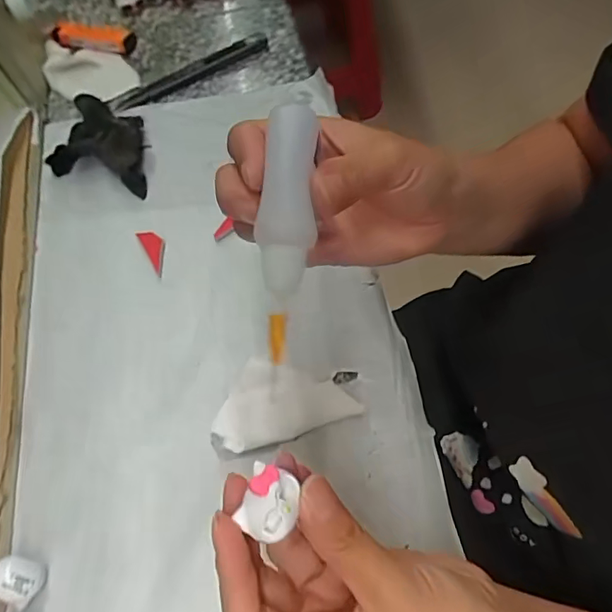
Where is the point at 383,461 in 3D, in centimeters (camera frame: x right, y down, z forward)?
(4.5, 9.0, 27.7)

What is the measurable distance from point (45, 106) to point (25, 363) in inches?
9.36

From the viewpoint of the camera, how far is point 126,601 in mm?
252

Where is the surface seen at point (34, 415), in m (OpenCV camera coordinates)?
(-0.168, 0.068, 0.296)

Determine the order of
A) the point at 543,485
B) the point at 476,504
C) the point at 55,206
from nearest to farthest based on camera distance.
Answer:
the point at 543,485 < the point at 476,504 < the point at 55,206

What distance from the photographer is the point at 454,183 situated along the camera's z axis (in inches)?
8.58

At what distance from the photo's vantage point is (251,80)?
417mm

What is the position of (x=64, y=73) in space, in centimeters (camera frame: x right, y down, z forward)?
(-21.2, -20.4, 41.9)

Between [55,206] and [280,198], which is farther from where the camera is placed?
[55,206]

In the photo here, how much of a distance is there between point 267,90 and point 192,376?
254 mm

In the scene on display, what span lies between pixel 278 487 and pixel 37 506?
0.179 metres

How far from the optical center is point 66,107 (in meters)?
0.417

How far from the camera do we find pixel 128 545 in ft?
0.862

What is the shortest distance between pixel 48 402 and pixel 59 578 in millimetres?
100

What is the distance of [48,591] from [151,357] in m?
0.137

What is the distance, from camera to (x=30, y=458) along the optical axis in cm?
28.1

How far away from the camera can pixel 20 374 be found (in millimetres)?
304

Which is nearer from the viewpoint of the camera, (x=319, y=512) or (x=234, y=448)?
(x=319, y=512)

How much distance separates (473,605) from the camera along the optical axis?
173mm

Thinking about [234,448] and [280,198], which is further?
[234,448]

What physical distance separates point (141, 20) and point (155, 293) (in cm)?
31.3

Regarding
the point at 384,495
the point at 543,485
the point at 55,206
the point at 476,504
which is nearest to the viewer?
the point at 543,485

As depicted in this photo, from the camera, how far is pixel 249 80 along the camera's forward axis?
41.6cm
